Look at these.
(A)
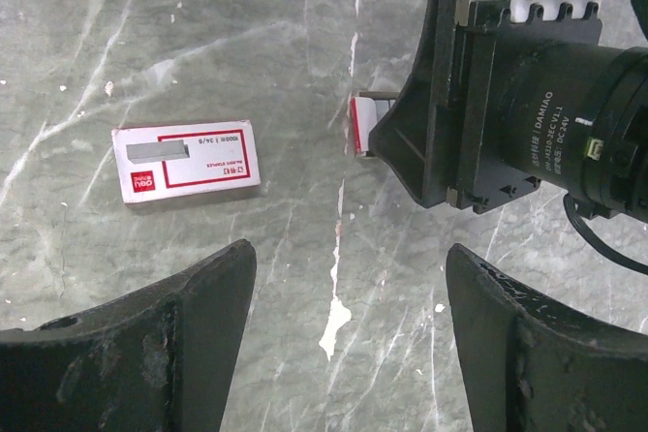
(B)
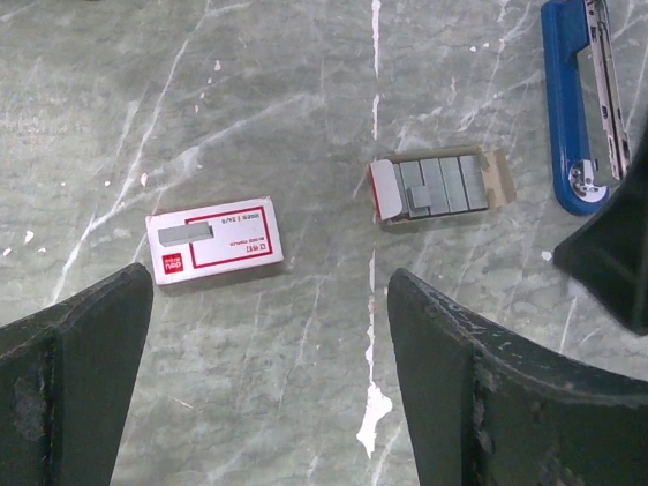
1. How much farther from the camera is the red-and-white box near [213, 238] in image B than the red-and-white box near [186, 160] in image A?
5.0cm
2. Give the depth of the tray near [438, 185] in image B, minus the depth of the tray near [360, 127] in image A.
4.4cm
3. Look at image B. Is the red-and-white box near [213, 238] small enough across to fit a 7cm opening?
Yes
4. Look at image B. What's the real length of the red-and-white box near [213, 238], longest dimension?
Roughly 6.8cm
